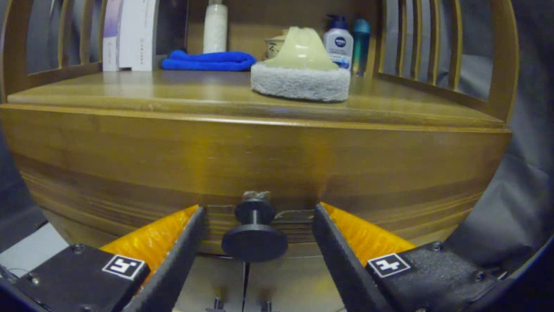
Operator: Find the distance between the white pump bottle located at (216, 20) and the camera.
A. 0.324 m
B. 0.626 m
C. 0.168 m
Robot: A
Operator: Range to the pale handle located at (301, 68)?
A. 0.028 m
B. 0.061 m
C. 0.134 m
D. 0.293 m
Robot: C
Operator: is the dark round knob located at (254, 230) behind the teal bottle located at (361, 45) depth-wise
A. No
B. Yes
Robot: A
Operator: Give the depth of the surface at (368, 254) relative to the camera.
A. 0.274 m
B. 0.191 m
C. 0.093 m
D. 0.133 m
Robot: C
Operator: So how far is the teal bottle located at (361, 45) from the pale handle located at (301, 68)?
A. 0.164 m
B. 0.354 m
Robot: B
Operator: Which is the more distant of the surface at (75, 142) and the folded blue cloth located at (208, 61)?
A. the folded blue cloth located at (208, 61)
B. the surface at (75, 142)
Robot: A
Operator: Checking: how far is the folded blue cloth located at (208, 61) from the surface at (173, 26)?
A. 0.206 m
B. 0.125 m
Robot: B
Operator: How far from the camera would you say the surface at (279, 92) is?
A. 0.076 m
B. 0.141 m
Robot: B
